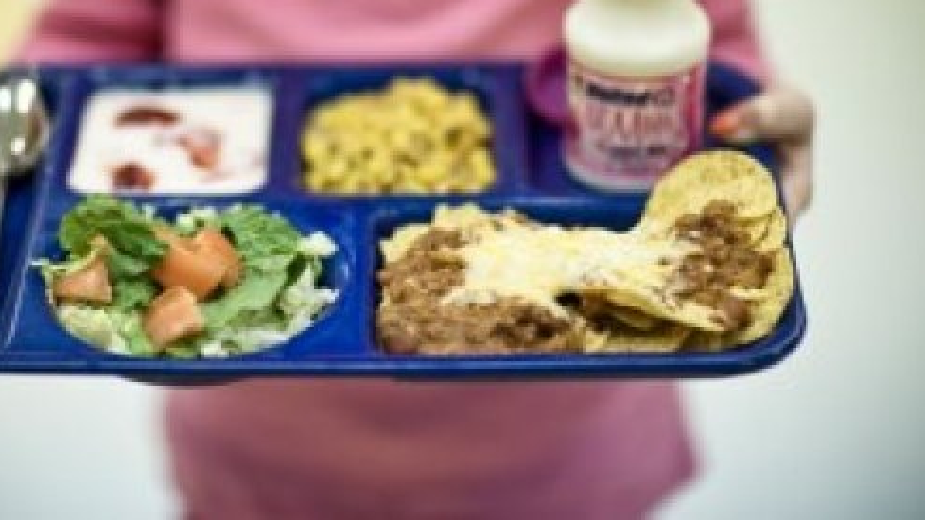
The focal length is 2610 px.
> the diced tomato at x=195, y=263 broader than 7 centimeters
no
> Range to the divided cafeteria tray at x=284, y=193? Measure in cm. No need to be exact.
115
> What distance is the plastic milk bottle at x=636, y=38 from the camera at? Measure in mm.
1063
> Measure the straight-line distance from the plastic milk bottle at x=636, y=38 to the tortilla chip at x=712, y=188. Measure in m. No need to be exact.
0.07
